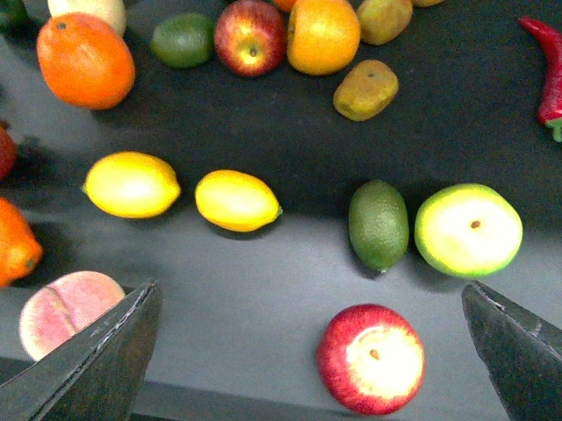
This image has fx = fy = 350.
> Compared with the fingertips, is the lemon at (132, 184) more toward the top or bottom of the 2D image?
top
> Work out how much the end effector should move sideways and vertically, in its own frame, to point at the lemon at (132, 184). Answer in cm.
15 cm left, 7 cm down
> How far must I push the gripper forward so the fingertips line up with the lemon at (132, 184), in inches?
8 in
